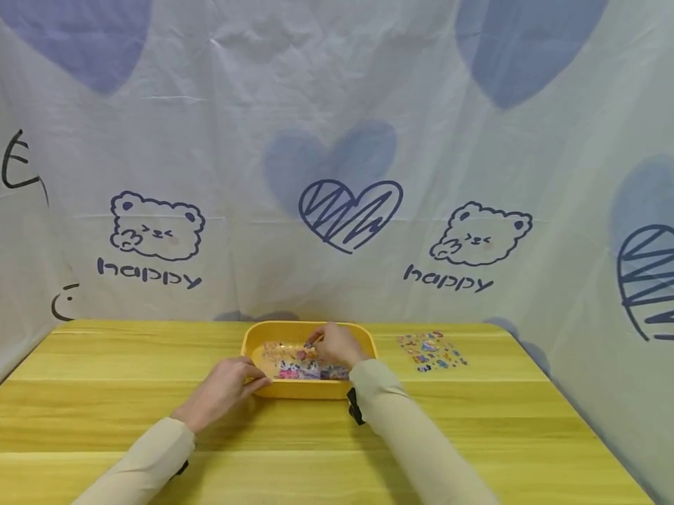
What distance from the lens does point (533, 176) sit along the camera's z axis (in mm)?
665

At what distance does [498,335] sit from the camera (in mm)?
840

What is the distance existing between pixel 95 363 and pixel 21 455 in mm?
194

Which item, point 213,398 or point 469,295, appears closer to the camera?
point 213,398

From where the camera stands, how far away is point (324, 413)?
0.585 m

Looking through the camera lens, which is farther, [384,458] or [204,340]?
[204,340]

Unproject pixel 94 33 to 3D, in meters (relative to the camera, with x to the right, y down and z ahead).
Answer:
(-0.337, -0.338, 0.459)

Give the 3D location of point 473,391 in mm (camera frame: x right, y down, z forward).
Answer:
(246, 282, 674)

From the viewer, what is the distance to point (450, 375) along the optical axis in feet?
2.304

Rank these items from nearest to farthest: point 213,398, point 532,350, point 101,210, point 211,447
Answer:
point 213,398 < point 211,447 < point 101,210 < point 532,350

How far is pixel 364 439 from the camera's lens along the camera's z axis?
0.557m

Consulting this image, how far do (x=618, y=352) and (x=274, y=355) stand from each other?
56.3 centimetres

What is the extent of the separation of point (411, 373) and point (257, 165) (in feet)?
1.684

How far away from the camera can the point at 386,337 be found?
31.41 inches

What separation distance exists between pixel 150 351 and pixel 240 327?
0.191 meters

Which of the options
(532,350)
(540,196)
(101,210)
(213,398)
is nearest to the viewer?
(213,398)

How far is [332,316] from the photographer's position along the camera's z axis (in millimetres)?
808

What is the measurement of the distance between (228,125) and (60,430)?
1.897 ft

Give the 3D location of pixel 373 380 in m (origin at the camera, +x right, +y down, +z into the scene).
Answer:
(0.046, 0.185, 0.467)

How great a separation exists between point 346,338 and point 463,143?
40.6 cm

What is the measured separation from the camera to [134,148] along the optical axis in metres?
0.550

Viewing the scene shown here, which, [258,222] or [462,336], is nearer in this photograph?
[258,222]

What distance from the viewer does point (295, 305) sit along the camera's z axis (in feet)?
2.556
